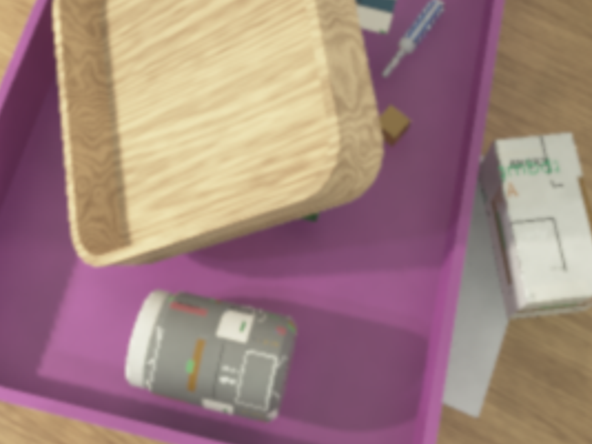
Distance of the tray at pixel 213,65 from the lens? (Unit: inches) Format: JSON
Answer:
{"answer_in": 24}
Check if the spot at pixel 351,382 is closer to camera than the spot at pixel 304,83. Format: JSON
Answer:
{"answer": false}
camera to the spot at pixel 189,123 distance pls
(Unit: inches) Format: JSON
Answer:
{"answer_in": 25}
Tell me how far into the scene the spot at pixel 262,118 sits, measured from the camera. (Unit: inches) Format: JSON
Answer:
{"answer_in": 23}
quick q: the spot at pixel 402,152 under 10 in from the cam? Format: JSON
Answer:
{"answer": false}
